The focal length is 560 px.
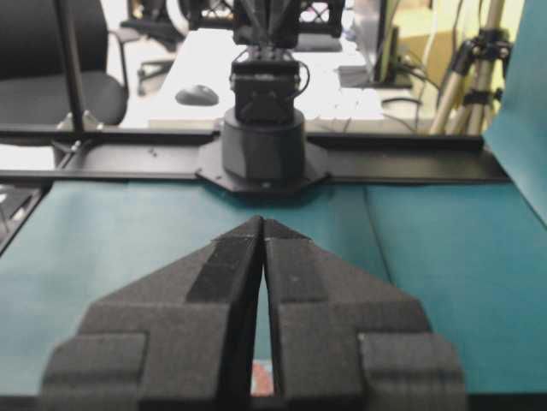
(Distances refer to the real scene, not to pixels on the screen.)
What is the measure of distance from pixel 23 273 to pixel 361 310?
0.579 meters

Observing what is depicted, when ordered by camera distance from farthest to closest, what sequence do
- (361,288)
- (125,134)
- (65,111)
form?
1. (65,111)
2. (125,134)
3. (361,288)

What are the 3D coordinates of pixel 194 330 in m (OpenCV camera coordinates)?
(-0.010, 0.015, 0.073)

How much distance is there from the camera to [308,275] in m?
0.098

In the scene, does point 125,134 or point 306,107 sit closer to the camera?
point 125,134

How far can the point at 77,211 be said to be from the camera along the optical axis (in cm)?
69.1

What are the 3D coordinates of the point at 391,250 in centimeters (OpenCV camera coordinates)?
(13.7, 4.2, 63.1)

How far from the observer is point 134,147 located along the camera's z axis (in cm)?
84.2

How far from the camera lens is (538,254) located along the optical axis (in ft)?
2.062

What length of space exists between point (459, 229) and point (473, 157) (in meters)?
0.213

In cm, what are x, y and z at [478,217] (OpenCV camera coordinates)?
(26.0, 0.5, 69.6)

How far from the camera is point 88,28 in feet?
5.199

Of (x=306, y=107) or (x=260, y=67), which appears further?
(x=306, y=107)

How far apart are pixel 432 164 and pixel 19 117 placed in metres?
1.095

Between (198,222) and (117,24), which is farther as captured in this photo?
(117,24)

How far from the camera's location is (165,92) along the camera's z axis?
110.8 centimetres

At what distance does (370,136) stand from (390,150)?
0.037 meters

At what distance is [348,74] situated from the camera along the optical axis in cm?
122.1

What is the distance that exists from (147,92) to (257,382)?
2353mm

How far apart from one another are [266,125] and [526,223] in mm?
342

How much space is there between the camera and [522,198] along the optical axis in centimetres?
73.6

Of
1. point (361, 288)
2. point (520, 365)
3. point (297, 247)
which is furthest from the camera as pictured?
point (520, 365)

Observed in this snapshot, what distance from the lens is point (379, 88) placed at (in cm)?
122.2
